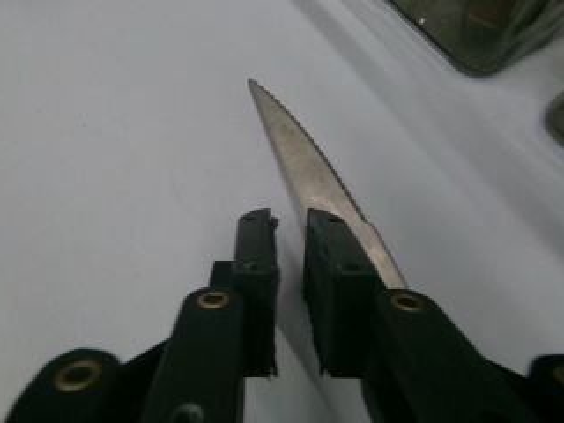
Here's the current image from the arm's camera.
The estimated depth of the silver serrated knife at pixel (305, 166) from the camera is 5.1 in.
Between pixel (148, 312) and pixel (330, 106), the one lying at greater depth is pixel (330, 106).
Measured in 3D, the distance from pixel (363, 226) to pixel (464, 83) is 2.7 in.
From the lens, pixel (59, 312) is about 4.4 in away.
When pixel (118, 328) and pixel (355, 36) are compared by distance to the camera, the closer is pixel (118, 328).
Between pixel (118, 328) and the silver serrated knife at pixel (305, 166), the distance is 3.0 in.
